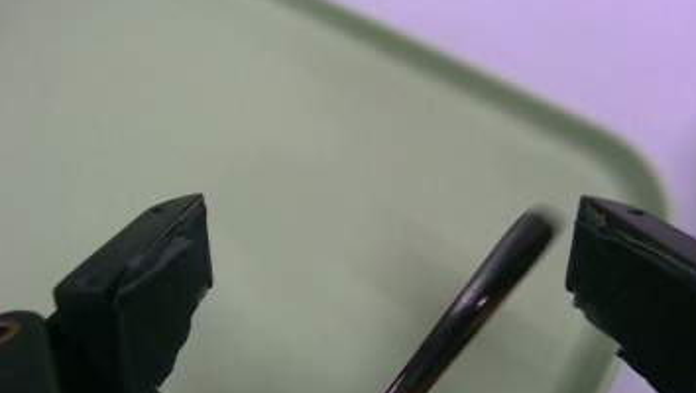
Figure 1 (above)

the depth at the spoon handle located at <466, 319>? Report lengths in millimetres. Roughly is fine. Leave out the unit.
145
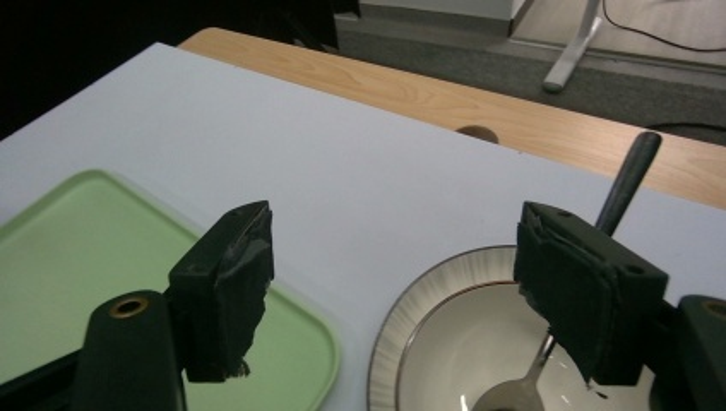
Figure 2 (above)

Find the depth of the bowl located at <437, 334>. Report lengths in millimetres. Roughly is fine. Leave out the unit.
210
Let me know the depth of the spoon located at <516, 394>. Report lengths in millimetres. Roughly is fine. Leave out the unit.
213
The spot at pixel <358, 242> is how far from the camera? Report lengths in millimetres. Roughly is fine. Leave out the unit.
313
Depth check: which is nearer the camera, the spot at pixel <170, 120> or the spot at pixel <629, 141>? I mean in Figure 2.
spot at pixel <629, 141>
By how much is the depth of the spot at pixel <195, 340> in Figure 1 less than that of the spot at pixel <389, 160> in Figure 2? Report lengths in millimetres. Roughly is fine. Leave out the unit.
213
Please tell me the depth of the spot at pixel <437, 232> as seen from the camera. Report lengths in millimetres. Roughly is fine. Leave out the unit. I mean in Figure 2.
307
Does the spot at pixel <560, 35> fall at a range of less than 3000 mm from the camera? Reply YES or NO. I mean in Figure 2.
YES.
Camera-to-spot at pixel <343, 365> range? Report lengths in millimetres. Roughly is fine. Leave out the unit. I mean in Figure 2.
254
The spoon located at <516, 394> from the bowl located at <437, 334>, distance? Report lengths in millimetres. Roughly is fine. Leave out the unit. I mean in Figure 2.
58
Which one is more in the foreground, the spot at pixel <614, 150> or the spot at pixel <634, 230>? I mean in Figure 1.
spot at pixel <634, 230>
